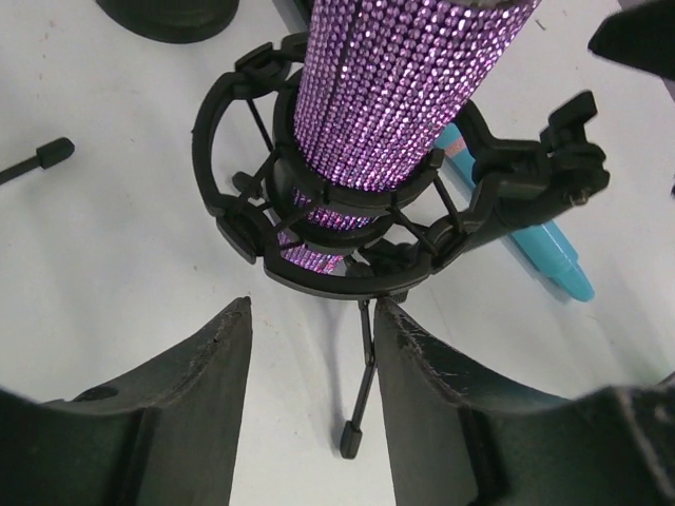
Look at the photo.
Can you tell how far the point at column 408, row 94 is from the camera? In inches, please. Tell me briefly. Looking through the camera, the point at column 408, row 94 is about 3.8 inches away.
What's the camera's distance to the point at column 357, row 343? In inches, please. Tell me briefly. The depth of the point at column 357, row 343 is 12.5 inches.
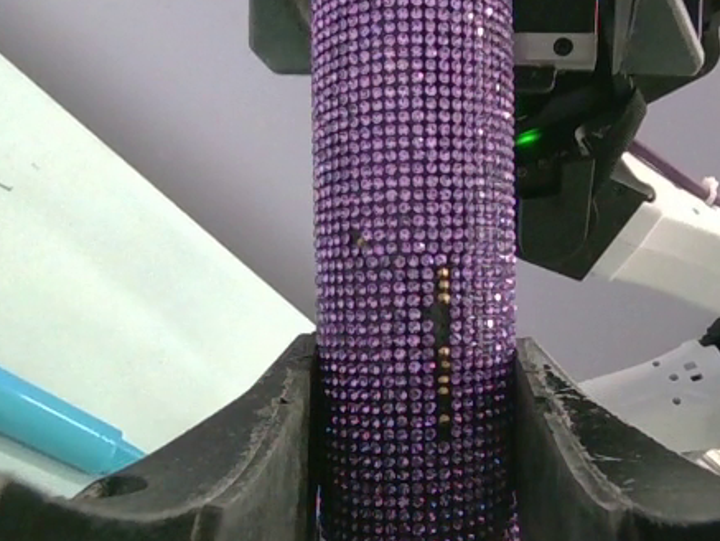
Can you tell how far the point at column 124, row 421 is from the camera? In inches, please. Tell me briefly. Looking through the camera, the point at column 124, row 421 is about 21.1 inches away.
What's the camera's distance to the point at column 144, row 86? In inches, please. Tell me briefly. The depth of the point at column 144, row 86 is 31.7 inches.
